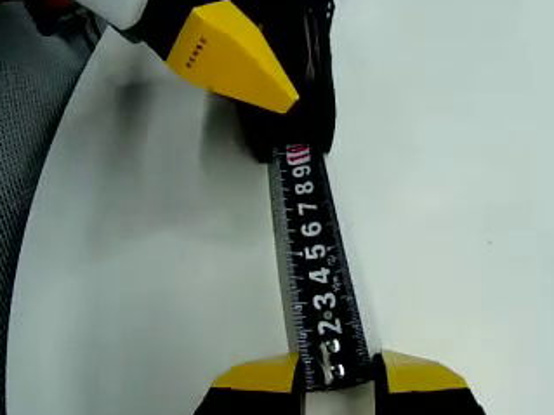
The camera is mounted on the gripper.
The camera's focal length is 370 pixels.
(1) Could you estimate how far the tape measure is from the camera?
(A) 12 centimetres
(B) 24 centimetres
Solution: A
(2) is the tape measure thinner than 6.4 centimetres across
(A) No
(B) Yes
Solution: B
